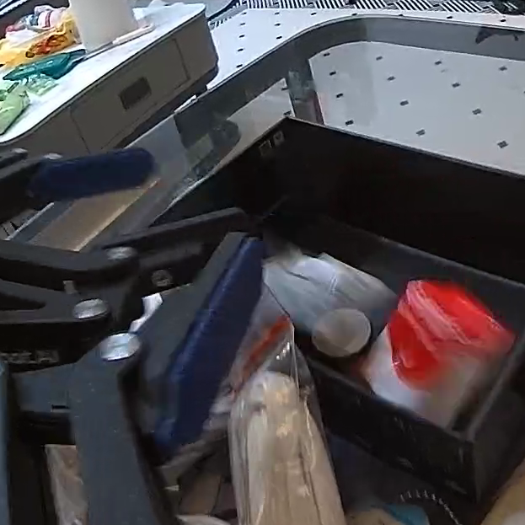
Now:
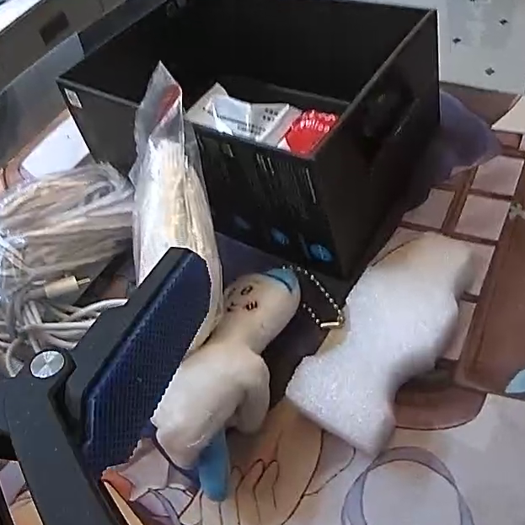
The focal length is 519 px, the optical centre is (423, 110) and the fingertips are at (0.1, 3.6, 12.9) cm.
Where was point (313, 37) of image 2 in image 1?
[438, 195]
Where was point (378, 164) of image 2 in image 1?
out of view
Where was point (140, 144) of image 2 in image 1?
[243, 377]
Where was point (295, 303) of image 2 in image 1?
out of view
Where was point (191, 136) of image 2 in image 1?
[309, 379]
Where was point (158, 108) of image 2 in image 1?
[266, 336]
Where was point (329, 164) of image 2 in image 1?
[486, 434]
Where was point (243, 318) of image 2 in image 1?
out of view
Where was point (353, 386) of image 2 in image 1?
out of view
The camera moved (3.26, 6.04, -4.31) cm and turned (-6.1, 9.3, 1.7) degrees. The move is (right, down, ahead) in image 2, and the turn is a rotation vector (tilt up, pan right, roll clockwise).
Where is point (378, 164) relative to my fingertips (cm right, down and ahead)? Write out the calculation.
Match in image 1: out of view, so can't triangulate
Depth by eye ≈ 22.3 cm
Right of the camera = (x − centre x) × depth ÷ focal length = (378 − 423) × 22.3 ÷ 519 = -1.9 cm
Down from the camera = (y − centre y) × depth ÷ focal length = (164 − 110) × 22.3 ÷ 519 = 2.3 cm
Offset = (right, down, depth) − fingertips = (-1.9, 2.3, 22.3) − (0.1, 3.6, 12.9) = (-2.0, -1.3, 9.4) cm
Between the fingers? no
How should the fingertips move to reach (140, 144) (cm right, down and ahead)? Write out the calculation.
Match in image 1: (243, 377)
Lens distortion: too large to triangulate
Depth by eye ≈ 19.9 cm
Right of the camera ≈ -12.2 cm
Down from the camera ≈ 1.5 cm
Offset = (right, down, depth) − fingertips = (-12.2, 1.5, 19.9) − (0.1, 3.6, 12.9) = (-12.3, -2.1, 7.0) cm
Between the fingers? no
